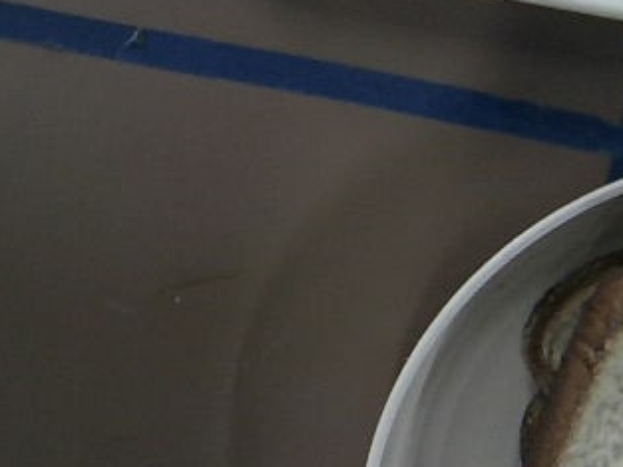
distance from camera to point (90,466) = 24.9cm
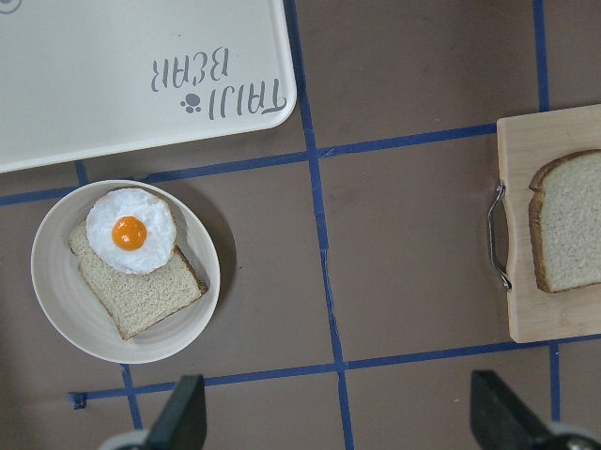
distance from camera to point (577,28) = 42.1cm
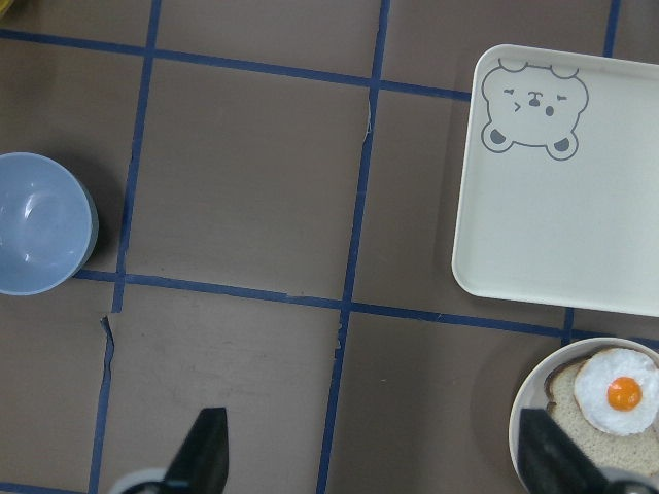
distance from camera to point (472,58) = 50.8cm
